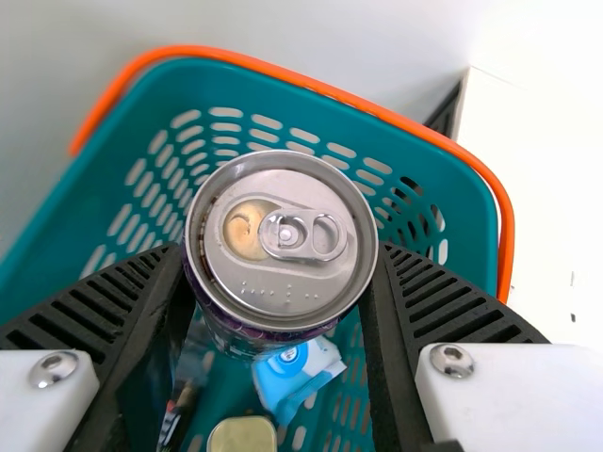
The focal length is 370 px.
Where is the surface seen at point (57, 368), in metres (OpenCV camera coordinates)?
(-0.044, 0.027, 0.065)

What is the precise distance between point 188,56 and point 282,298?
8.39 inches

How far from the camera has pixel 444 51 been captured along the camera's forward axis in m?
0.37

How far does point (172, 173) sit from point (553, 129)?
14.68 inches

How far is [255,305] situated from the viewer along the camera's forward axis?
0.10m

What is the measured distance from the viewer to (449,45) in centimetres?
36.2

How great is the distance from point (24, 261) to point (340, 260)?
166 millimetres

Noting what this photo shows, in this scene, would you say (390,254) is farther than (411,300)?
Yes

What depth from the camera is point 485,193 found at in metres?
0.26

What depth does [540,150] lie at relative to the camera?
356 mm

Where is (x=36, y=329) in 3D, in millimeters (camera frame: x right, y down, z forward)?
(-57, 24, 79)

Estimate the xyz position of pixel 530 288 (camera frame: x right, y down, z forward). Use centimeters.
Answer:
(19.0, 5.7, 30.2)

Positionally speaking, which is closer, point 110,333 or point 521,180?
point 110,333

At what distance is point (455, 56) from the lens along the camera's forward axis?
1.213 ft

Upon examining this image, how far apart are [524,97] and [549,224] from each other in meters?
0.14

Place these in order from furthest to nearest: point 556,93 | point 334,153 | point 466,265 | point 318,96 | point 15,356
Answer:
point 556,93 → point 334,153 → point 318,96 → point 466,265 → point 15,356

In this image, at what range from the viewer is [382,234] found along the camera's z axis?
0.37 meters

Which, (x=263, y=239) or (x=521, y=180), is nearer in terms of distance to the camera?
(x=263, y=239)

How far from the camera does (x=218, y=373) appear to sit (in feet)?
1.18

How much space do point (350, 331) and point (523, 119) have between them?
277 mm

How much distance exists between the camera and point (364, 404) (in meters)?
0.30

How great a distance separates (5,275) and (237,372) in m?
0.24

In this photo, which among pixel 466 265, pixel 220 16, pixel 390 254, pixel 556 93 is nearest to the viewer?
pixel 390 254
